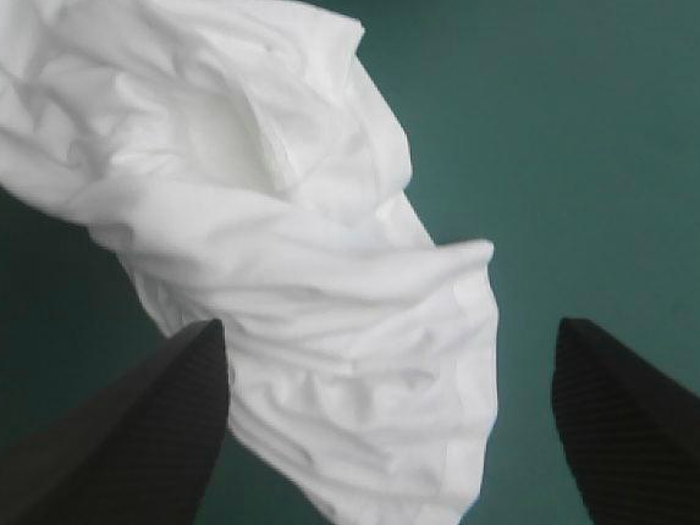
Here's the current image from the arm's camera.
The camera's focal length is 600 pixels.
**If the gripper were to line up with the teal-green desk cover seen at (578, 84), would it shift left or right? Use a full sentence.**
Relative to the gripper, the teal-green desk cover seen at (578, 84) is on the right.

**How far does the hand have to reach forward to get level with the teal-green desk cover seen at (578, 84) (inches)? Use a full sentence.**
The approach-axis offset between the TCP and the teal-green desk cover seen at (578, 84) is 10.0 in.

